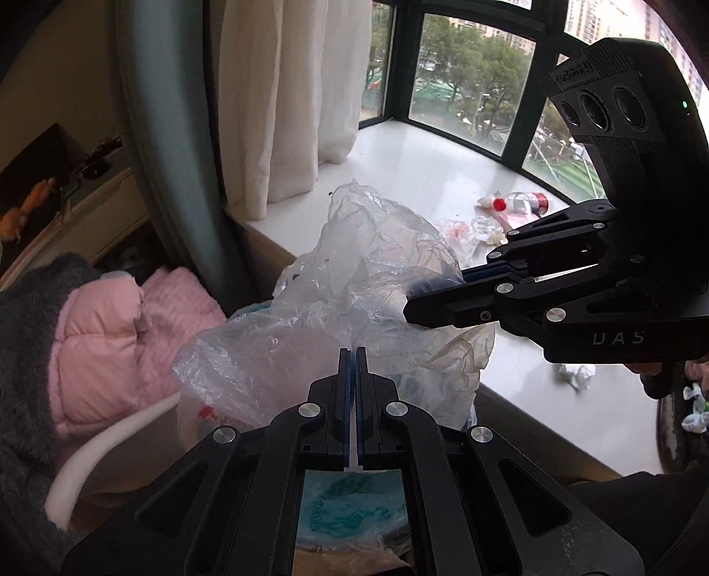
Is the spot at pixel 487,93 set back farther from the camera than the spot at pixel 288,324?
yes
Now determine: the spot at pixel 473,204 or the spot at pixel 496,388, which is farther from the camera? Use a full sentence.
Ranking the spot at pixel 473,204 and the spot at pixel 496,388 by depth, the farther comes out as the spot at pixel 473,204.
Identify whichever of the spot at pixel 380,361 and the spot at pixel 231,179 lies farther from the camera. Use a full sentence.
Comparing how far the spot at pixel 380,361 and the spot at pixel 231,179 are from the camera, the farther is the spot at pixel 231,179.
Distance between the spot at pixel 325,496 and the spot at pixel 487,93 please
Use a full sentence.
The direct distance between the spot at pixel 325,496 and the spot at pixel 487,93 works out to 110.2 cm.
